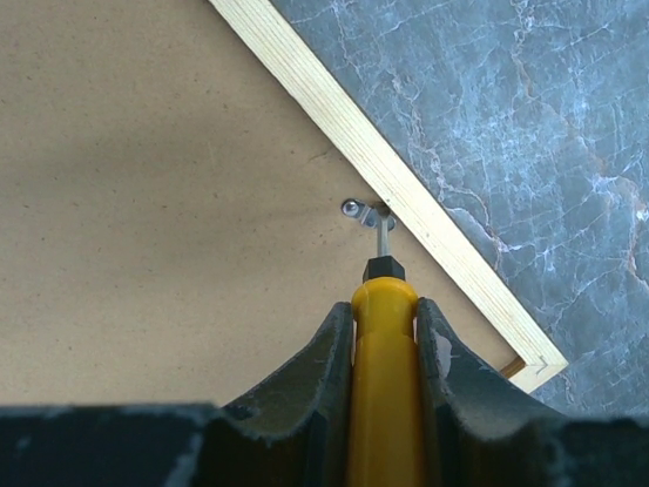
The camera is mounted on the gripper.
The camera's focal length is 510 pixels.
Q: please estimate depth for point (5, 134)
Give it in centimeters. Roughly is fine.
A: It's roughly 19 centimeters from the lens.
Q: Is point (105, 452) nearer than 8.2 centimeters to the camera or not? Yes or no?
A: Yes.
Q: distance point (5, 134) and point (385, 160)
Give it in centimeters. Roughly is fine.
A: Somewhere around 13 centimeters.
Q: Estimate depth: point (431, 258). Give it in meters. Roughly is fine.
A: Around 0.21 meters.
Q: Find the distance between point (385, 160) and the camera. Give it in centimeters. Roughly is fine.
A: The depth is 19 centimeters.
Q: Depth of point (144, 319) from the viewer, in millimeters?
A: Depth: 222 millimeters.
